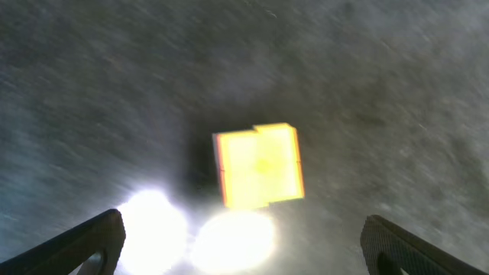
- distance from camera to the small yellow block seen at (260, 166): 166 millimetres
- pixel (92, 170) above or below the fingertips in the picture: above
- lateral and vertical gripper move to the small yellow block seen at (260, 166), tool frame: 10 millimetres right, 20 millimetres down
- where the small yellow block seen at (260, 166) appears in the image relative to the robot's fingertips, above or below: above
